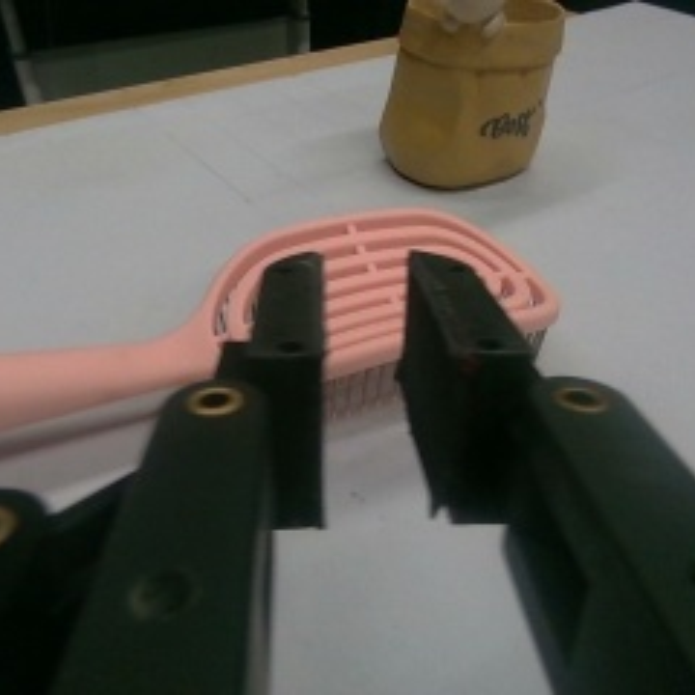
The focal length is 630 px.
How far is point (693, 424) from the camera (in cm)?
20.1
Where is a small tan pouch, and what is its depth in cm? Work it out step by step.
Pixel: (467, 85)
Edge pixels: (394, 73), (541, 105)
Span in the image = √((541 − 394)² + (105 − 73)²) = 150 px
Physical span ≈ 7.4 cm
Depth = focal length × physical span / span in the image = 630 × 7.4 / 150 = 31.1 cm
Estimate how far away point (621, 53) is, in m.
0.51
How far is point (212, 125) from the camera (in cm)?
38.4
